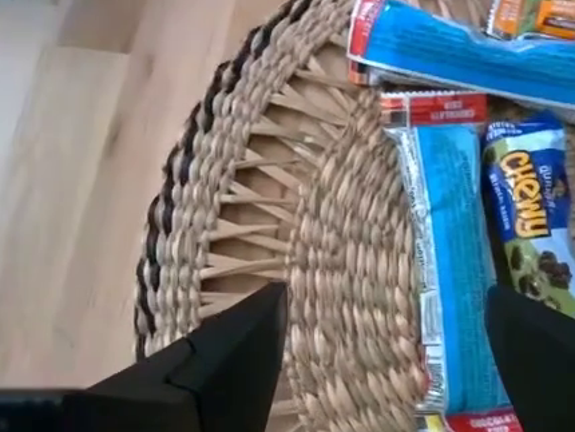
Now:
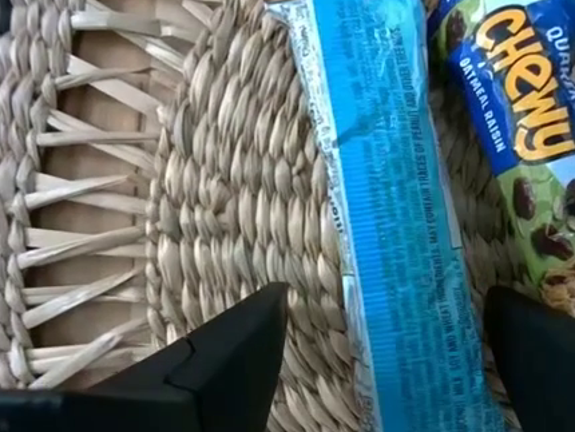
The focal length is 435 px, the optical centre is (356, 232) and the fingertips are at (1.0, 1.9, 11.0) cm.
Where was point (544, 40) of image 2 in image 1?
[537, 172]
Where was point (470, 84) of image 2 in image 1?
[494, 189]
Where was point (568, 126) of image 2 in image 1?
[545, 221]
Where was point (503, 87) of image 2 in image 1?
[512, 194]
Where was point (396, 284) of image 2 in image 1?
[460, 294]
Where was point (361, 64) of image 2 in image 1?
[445, 169]
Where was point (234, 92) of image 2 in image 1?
[349, 181]
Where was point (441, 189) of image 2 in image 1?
[487, 243]
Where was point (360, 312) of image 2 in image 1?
[437, 310]
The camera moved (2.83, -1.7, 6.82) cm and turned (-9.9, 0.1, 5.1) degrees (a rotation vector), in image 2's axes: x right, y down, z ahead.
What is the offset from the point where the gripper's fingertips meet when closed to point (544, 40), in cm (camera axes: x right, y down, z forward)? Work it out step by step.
Match in image 1: (537, 172)
Lens distortion: small
With the camera's turn undone = (537, 172) rotated by (9.9, -0.1, -5.1) degrees = (534, 76)
Disparity in y = 76 - 40 = 36 px
Pixels from centre = 76 - 232 = -156 px
Depth = (focal length * move down - pixels from centre * move ahead) / disparity = (435 * (-1.7) - (-156) * 6.82) / 36 = (-739.5 - (-1063.92)) / 36 = 324.42 / 36 = 9.0 cm
Right of the camera = (x - centre x) * depth / focal length = (544 - 356) * 9.0 / 435 = 3.9 cm
Down from the camera = (y - centre y) * depth / focal length = (40 - 232) * 9.0 / 435 = -4.0 cm
From the fingertips = (right, down, depth) - fingertips = (3.9, -4.0, 9.0) - (1.0, 1.9, 11.0) = (2.9, -5.9, -2.0) cm
Between the fingers? no
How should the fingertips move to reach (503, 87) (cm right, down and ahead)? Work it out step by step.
Match in image 1: (512, 194)
Lens distortion: small
With the camera's turn undone = (512, 194) rotated by (9.9, -0.1, -5.1) degrees = (509, 102)
Disparity in y = 102 - 87 = 15 px
Pixels from centre = 102 - 232 = -130 px
Depth = (focal length * move down - pixels from centre * move ahead) / disparity = (435 * (-1.7) - (-130) * 6.82) / 15 = (-739.5 - (-886.6)) / 15 = 147.1 / 15 = 9.8 cm
Right of the camera = (x - centre x) * depth / focal length = (503 - 356) * 9.8 / 435 = 3.3 cm
Down from the camera = (y - centre y) * depth / focal length = (87 - 232) * 9.8 / 435 = -3.3 cm
From the fingertips = (right, down, depth) - fingertips = (3.3, -3.3, 9.8) - (1.0, 1.9, 11.0) = (2.3, -5.2, -1.2) cm
Between the fingers? no
